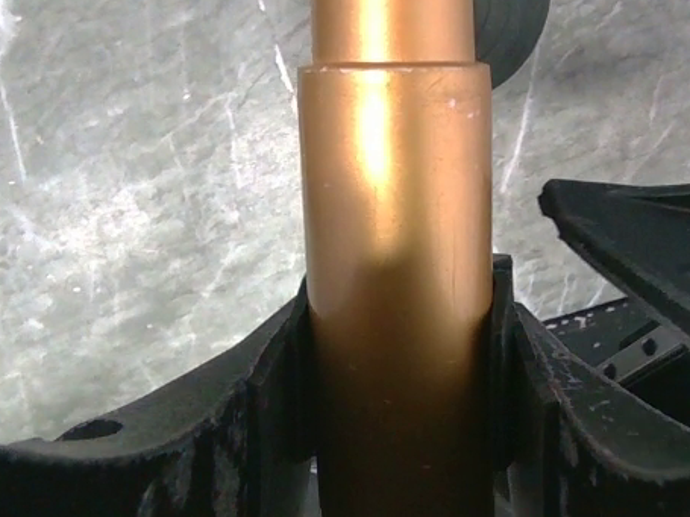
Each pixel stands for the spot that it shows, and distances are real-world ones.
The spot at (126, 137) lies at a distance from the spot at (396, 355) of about twenty-seven centimetres.
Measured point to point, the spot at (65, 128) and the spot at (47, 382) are seventeen centimetres apart.
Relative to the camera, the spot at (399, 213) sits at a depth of eleven centimetres.
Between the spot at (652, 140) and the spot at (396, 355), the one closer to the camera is the spot at (396, 355).
